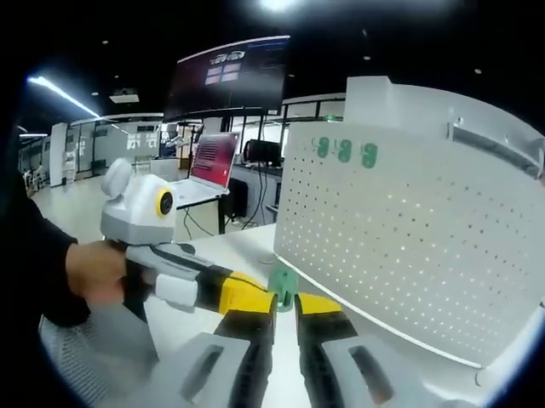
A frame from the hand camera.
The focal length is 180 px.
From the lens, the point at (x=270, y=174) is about 2.3 m away.
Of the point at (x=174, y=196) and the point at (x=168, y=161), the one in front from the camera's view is the point at (x=174, y=196).
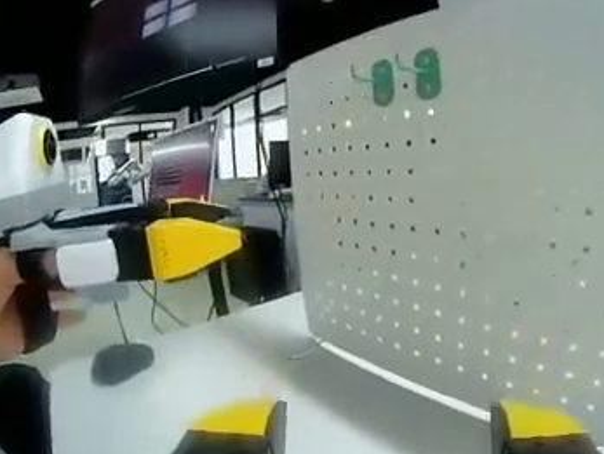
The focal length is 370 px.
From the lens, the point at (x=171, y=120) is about 5.7 m away.
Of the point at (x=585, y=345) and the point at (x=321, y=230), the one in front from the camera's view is the point at (x=585, y=345).
